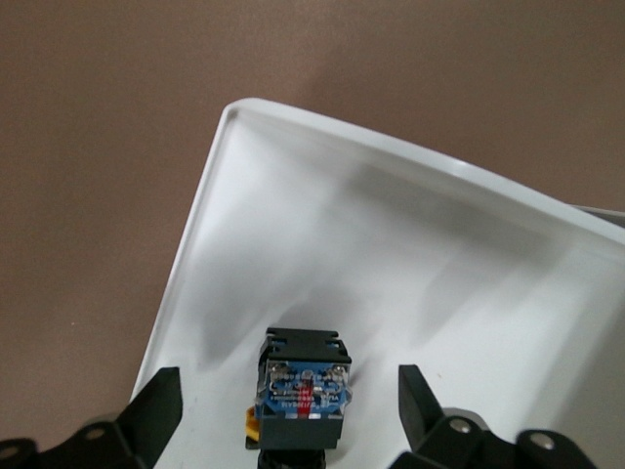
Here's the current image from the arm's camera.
Please report the distance between the lens and point <60, 55>.
0.201 m
How far off is point <506, 154> from whoever took this picture?
0.250 m
What's the depth to point <529, 246>?
0.187 m
